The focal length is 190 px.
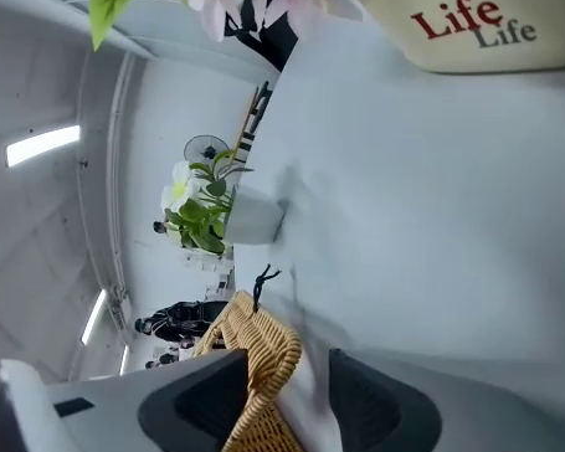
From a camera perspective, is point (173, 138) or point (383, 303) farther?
point (173, 138)

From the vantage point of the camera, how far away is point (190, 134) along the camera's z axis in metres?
3.156

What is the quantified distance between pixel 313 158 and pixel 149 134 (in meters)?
4.057

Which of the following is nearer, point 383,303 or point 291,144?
point 383,303

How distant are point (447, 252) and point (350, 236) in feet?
0.217

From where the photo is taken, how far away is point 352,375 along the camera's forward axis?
0.064 metres

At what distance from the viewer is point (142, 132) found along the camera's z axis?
9.580 feet

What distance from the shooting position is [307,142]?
236 mm

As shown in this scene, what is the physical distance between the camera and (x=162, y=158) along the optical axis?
3.225 meters

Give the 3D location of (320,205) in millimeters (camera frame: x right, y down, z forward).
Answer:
(35, -19, 172)

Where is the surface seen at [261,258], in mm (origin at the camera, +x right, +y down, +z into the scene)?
(-34, 51, 292)

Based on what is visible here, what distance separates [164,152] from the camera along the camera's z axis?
3184 millimetres

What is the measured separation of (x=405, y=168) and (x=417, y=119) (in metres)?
0.034

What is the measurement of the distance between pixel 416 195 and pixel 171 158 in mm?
4053

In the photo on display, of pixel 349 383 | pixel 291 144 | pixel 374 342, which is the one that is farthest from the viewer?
pixel 291 144

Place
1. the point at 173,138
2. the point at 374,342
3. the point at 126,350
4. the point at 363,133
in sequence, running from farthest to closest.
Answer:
1. the point at 126,350
2. the point at 173,138
3. the point at 363,133
4. the point at 374,342

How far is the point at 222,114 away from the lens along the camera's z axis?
3.094 meters

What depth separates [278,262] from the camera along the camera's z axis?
0.747 ft

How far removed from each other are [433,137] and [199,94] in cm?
385.1

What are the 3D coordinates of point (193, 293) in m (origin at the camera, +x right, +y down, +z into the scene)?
(-2.528, 1.830, 4.749)

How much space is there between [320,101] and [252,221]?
0.593 ft

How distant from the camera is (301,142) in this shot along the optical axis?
257 mm

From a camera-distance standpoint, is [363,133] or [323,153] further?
[323,153]
